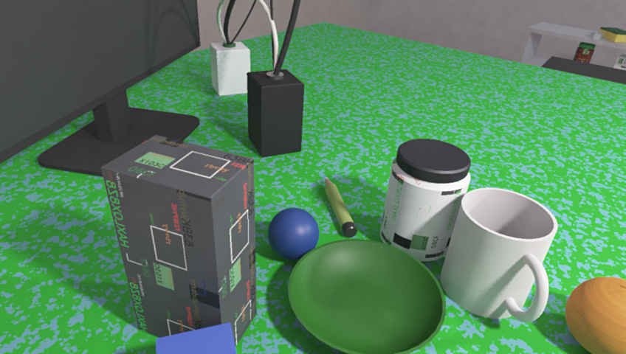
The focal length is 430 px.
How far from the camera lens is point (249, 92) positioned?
26.19 inches

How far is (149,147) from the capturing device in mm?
323

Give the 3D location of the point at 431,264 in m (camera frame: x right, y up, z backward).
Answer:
(0.133, -0.098, -0.479)

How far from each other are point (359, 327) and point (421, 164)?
168 mm

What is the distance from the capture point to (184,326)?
35.3cm

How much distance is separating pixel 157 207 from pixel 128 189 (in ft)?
0.081

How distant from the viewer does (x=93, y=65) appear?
0.577 meters

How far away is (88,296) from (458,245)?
36.2 cm

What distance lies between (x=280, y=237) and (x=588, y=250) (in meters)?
0.376

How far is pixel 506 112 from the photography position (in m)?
0.895

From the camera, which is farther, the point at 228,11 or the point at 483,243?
the point at 228,11

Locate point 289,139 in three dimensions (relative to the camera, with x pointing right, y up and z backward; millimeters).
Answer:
(-38, 60, -670)

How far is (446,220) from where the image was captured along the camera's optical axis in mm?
449

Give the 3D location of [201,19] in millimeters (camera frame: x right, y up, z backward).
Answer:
(-715, 1007, -2720)

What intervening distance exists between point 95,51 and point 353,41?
919mm

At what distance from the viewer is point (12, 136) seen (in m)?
0.464

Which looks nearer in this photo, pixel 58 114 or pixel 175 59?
pixel 58 114

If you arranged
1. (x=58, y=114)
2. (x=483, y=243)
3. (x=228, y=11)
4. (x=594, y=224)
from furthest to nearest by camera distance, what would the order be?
(x=228, y=11)
(x=594, y=224)
(x=58, y=114)
(x=483, y=243)

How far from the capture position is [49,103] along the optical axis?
0.510m

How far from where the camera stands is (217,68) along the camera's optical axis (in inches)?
33.57

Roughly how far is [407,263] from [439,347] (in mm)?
89

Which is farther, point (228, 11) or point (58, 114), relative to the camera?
point (228, 11)

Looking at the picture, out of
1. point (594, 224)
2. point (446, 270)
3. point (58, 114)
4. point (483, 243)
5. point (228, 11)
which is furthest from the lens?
point (228, 11)
